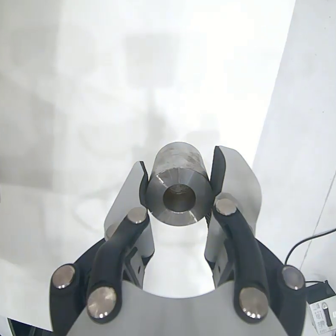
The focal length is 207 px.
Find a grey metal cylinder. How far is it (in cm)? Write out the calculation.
Position in the image: (178, 182)
Edge pixels: (150, 176), (212, 193)
Size in pixels = sqrt((212 - 150)**2 + (193 - 176)**2) = 64 px
Actual size ~ 3.1 cm
Depth = focal length * actual size / size in pixels = 207 * 3.1 / 64 = 10.0 cm
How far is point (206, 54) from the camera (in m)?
0.179
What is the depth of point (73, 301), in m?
0.064
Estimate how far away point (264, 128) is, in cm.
70.2
